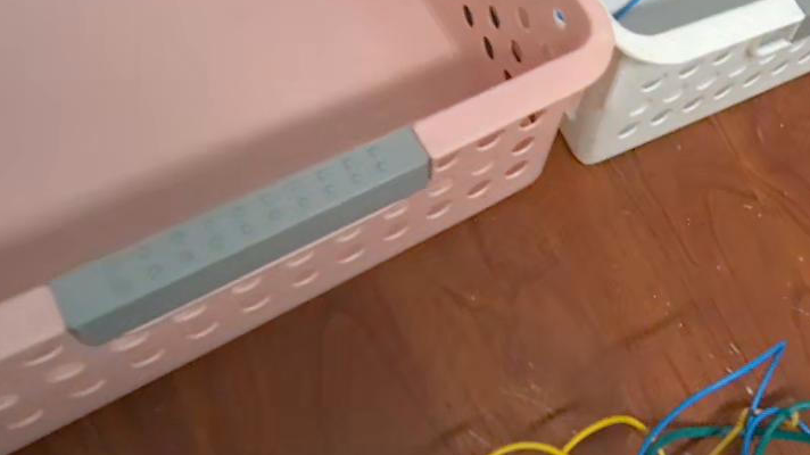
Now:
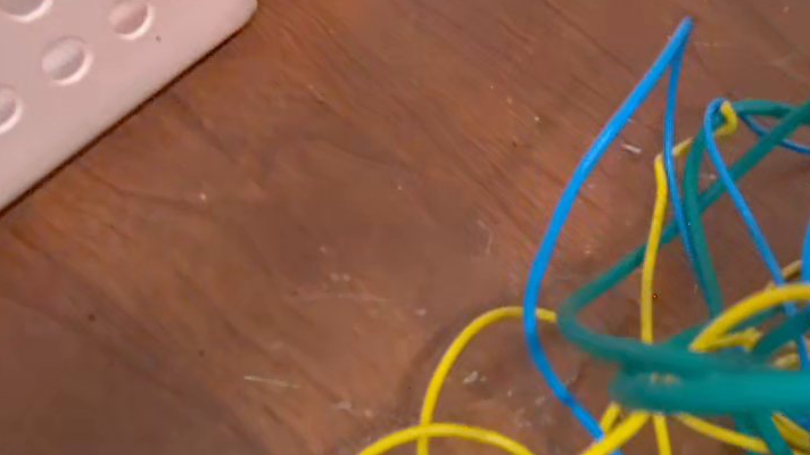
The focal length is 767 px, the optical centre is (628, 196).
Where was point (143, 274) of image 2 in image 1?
[430, 338]
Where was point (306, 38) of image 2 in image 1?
[561, 204]
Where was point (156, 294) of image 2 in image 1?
[433, 353]
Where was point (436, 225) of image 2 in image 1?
[598, 377]
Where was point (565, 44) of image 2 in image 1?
[716, 276]
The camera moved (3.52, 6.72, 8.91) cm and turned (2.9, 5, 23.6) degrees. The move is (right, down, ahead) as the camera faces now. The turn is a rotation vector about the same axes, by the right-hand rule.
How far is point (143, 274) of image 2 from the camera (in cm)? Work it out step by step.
Match in image 1: (430, 338)
Lens distortion: small, but non-square pixels can throw off triangulation
Depth ≈ 15.0 cm
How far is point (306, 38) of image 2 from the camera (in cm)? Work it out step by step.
Match in image 1: (561, 204)
Lens distortion: small, but non-square pixels can throw off triangulation
Depth ≈ 18.6 cm
